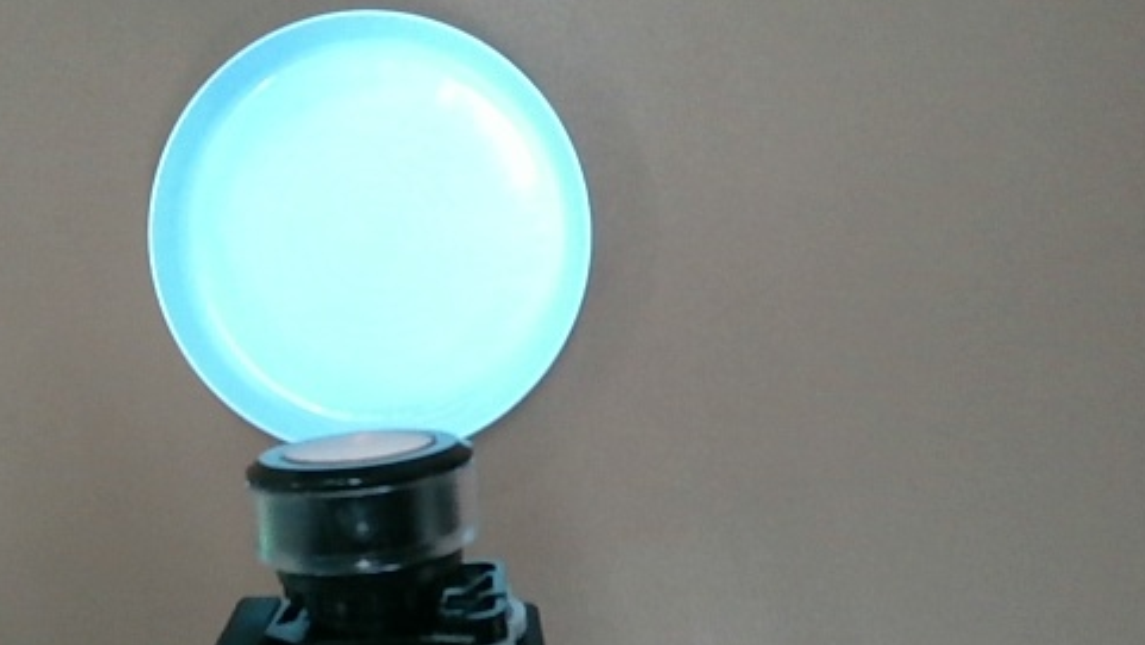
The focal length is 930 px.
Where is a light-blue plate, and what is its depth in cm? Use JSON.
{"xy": [370, 201], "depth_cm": 40.1}
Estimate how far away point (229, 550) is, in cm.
42.2
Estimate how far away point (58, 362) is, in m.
0.42
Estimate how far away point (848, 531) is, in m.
0.41
